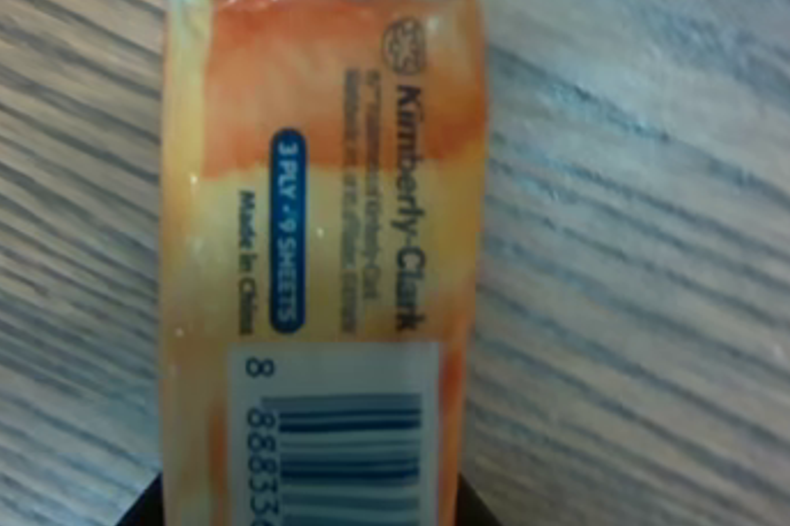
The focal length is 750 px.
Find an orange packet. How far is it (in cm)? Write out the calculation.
Position in the image: (324, 76)
Edges: (162, 298), (472, 302)
Apparent size = √((472 - 162)² + (302 - 298)²) = 310 px
Actual size ≈ 2.8 cm
Distance = focal length · actual size / apparent size = 750 · 2.8 / 310 = 6.8 cm
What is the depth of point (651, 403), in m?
0.10
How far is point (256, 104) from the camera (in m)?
0.07
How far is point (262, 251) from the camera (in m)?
0.07
